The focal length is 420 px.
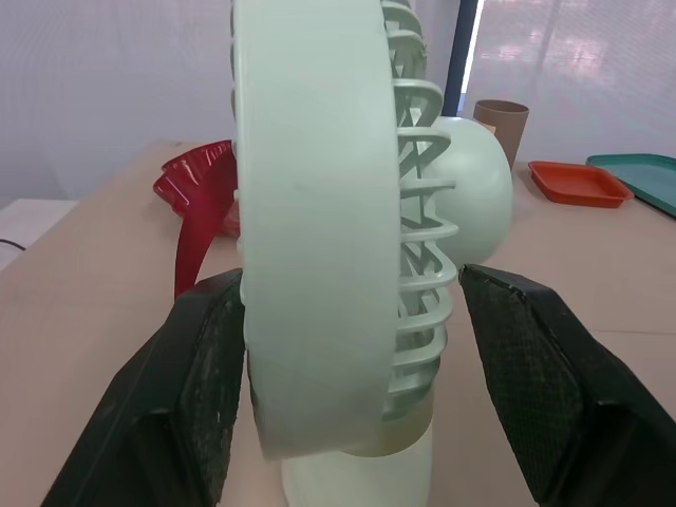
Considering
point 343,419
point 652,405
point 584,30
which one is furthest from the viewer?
point 584,30

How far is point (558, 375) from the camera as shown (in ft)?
0.207

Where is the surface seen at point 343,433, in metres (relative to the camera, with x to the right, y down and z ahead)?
(0.001, 0.036, 0.083)

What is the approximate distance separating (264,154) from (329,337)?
3.3cm

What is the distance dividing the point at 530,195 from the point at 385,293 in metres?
0.555

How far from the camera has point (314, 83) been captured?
7.3 centimetres

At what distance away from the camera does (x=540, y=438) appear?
67 millimetres

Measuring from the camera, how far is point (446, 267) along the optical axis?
0.293 feet

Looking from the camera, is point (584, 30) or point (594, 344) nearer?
point (594, 344)

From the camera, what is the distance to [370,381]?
2.99 inches

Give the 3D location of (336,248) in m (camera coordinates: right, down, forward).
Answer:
(0.000, -0.001, 0.071)

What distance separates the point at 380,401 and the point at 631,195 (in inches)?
23.59

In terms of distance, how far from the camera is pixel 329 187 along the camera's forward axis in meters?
0.071

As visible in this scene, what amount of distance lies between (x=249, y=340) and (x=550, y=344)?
0.050 m

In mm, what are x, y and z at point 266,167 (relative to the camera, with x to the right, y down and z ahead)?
(-12, -14, 70)

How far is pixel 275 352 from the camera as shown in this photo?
74mm

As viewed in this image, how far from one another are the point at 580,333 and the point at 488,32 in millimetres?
918

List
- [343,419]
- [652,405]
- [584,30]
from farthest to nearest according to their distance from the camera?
1. [584,30]
2. [343,419]
3. [652,405]

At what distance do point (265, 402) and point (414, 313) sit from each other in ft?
0.114

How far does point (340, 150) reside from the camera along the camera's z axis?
71 mm

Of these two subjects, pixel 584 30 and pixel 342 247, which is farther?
pixel 584 30

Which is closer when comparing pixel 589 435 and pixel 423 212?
pixel 589 435

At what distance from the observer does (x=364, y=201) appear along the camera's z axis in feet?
0.234
